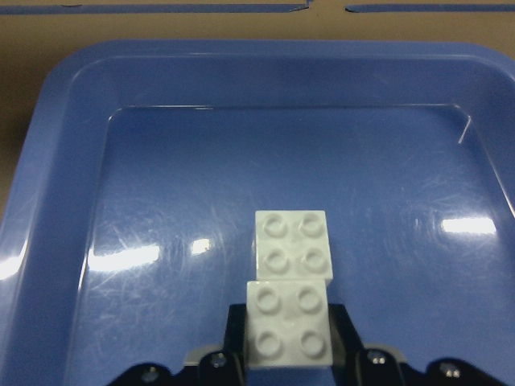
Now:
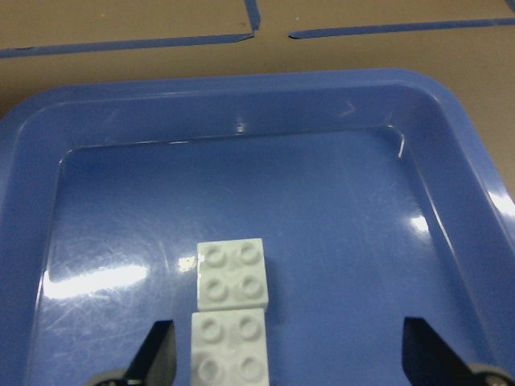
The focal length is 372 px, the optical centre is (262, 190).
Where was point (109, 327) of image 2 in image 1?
[158, 292]
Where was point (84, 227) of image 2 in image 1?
[134, 187]
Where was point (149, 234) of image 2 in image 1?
[201, 199]
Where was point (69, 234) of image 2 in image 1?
[118, 194]
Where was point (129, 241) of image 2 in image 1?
[181, 205]
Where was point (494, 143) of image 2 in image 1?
out of view
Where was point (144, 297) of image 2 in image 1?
[196, 263]
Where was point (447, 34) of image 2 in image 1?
out of view
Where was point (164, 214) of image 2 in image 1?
[217, 180]
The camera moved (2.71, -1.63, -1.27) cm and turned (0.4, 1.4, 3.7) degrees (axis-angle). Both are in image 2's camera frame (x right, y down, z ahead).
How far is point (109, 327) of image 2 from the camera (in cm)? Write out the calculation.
In image 1: (158, 292)
Lens distortion: small
Corrected for the turn = (158, 292) rotated by (-0.4, -1.4, -3.7) degrees = (155, 302)
Parallax in x = 155 - 109 = 46 px
Pixels from centre = 155 - 262 = -107 px
Depth = (focal length × move right - pixels from centre × move ahead) / parallax = (372 × 2.71 - (-107) × (-1.27)) / 46 = (1008.12 - 135.89) / 46 = 872.23 / 46 = 19.0 cm
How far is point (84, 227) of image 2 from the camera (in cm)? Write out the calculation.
In image 1: (134, 187)
Lens distortion: small
Corrected for the turn = (134, 187) rotated by (-0.4, -1.4, -3.7) degrees = (124, 198)
Parallax in x = 124 - 84 = 40 px
Pixels from centre = 124 - 262 = -138 px
Depth = (focal length × move right - pixels from centre × move ahead) / parallax = (372 × 2.71 - (-138) × (-1.27)) / 40 = (1008.12 - 175.26) / 40 = 832.86 / 40 = 20.8 cm
